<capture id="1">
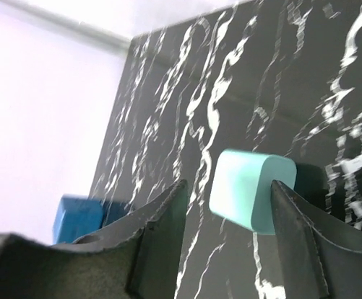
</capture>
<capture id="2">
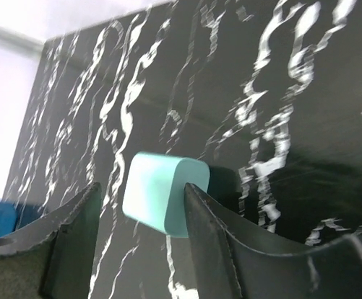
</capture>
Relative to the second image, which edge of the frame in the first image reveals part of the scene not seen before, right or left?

left

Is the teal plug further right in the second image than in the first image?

no

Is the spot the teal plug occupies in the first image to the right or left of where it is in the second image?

right

